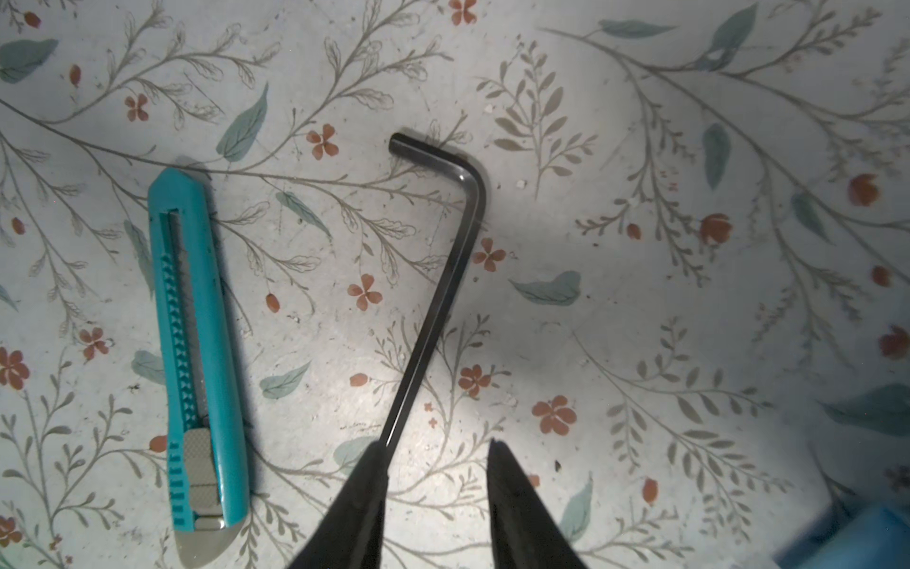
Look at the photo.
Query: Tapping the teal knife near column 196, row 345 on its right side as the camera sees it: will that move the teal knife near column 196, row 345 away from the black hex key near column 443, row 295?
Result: yes
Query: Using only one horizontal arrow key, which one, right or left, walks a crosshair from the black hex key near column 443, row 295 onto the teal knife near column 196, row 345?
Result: left
